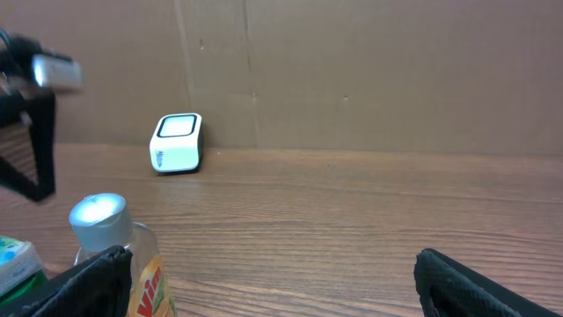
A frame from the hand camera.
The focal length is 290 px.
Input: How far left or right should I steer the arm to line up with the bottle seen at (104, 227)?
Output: 10.4 centimeters left
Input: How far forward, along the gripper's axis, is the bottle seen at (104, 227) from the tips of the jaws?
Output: approx. 6.3 centimeters
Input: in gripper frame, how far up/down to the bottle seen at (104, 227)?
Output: 3.7 centimeters down
